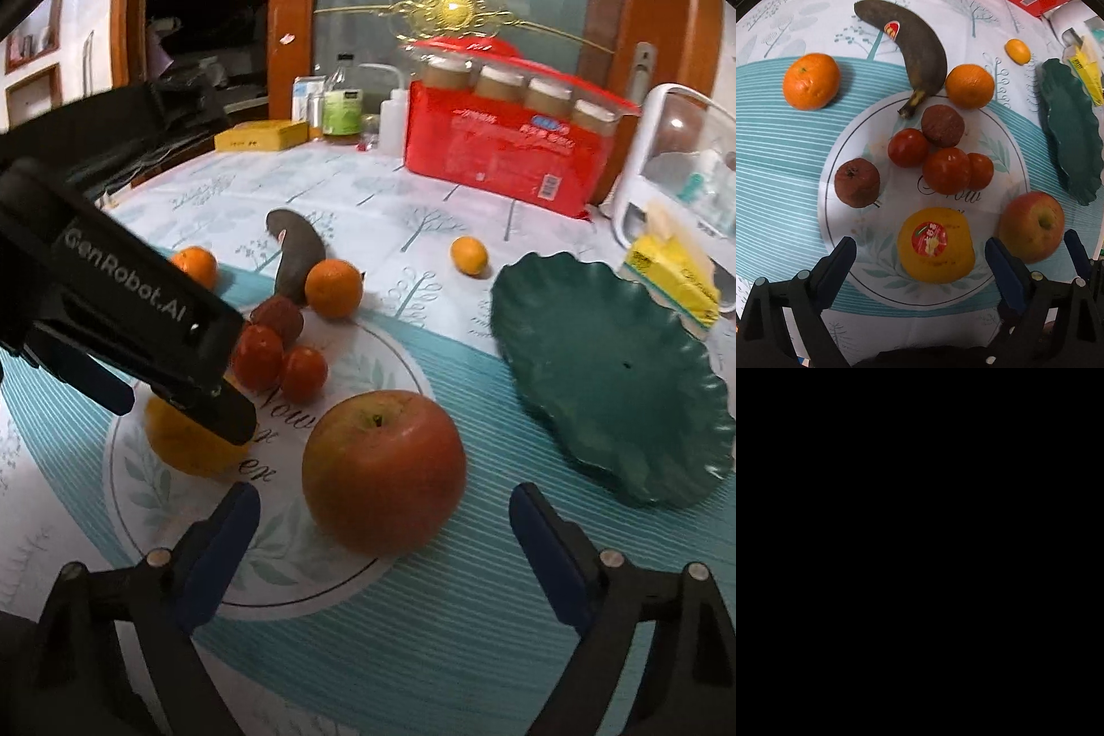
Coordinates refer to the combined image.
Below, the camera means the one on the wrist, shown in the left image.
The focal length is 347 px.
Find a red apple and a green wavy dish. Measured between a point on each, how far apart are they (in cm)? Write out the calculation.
Red apple: at (383, 471), depth ≈ 11.4 cm
Green wavy dish: at (615, 374), depth ≈ 21.8 cm
Gap in the image plane ≈ 17.9 cm
Depth gap = 21.8 - 11.4 = 10.4 cm
Straight-line distance = √(gap in the image plane² + depth gap²) = √(17.9² + 10.4²) = 20.7 cm
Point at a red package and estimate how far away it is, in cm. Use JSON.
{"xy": [503, 148], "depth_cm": 36.1}
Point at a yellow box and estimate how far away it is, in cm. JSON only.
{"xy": [262, 136], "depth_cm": 49.4}
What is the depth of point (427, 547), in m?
0.15
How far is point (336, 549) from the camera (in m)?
0.15
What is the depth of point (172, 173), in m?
0.46
